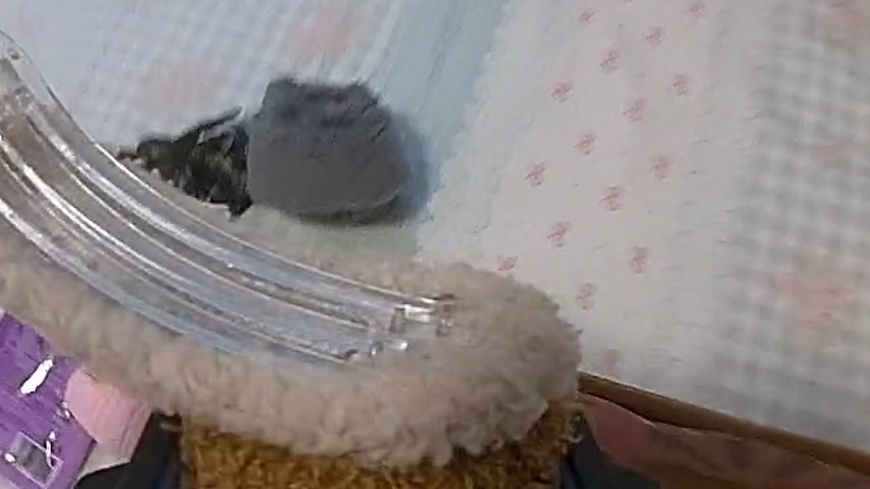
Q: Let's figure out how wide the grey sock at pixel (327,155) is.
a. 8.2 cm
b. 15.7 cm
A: a. 8.2 cm
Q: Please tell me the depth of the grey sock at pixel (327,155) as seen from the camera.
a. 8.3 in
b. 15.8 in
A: b. 15.8 in
